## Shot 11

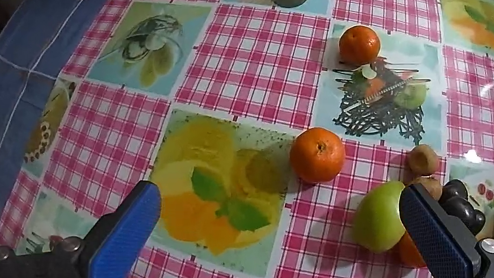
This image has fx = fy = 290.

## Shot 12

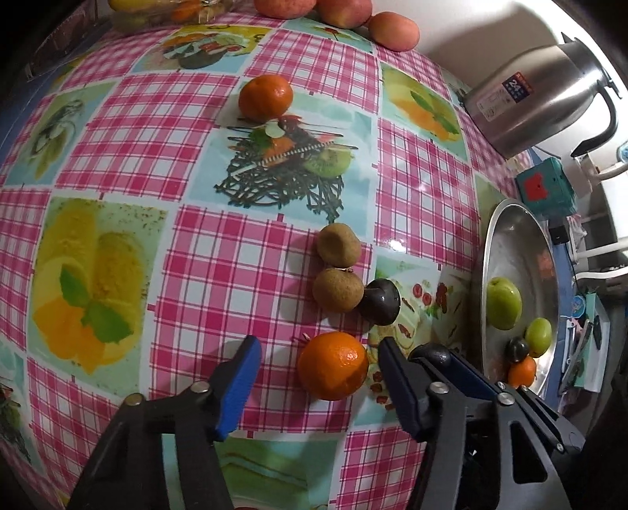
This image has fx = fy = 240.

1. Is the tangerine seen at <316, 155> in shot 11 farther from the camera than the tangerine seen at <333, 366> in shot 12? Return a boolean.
True
